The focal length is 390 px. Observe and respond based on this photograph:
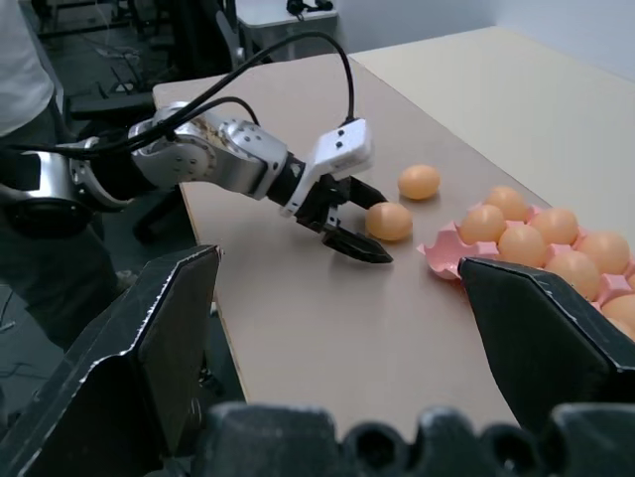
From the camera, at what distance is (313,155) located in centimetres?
35.4

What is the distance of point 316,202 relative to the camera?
1.188ft

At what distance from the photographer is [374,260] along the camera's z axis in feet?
1.254

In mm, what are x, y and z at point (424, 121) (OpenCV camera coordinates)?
(169, -172, 588)

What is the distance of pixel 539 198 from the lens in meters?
0.451

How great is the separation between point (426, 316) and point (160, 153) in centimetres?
26.2

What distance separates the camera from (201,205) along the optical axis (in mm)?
451

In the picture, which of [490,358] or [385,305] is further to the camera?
[385,305]

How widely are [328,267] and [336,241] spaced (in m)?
0.029

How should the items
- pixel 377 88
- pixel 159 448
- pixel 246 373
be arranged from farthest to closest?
pixel 377 88 → pixel 246 373 → pixel 159 448

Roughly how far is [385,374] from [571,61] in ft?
2.508

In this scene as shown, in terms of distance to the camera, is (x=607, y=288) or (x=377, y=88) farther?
(x=377, y=88)

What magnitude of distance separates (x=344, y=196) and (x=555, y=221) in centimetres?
19.5

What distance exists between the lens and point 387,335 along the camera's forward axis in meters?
0.328

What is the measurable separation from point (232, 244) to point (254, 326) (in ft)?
0.341

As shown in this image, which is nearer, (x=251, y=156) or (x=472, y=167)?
(x=251, y=156)

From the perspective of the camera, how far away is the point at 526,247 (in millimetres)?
337

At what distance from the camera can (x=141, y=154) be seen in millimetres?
321

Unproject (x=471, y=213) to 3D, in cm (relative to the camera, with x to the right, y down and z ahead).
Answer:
(15.4, -2.3, 37.8)

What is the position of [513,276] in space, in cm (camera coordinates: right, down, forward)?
(4.1, 0.8, 7.9)

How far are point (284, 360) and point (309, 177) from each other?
155 millimetres

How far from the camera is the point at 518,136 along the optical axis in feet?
1.809

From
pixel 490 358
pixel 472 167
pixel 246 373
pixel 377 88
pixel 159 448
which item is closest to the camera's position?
pixel 159 448
